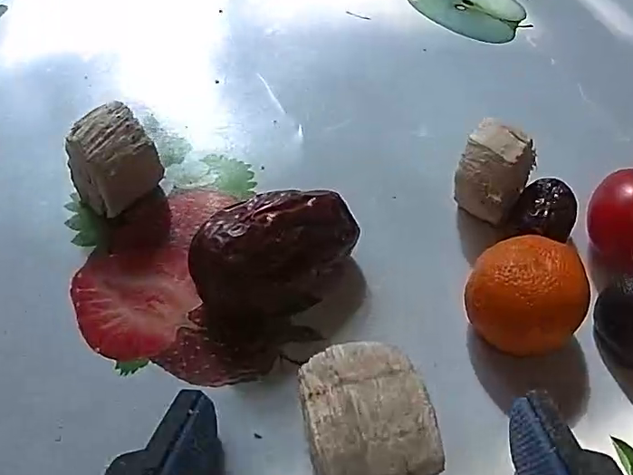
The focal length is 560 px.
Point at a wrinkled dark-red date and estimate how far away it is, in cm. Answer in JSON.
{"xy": [263, 257], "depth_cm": 12.3}
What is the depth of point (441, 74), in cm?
20.1
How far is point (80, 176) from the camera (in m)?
0.139
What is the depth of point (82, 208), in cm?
14.8
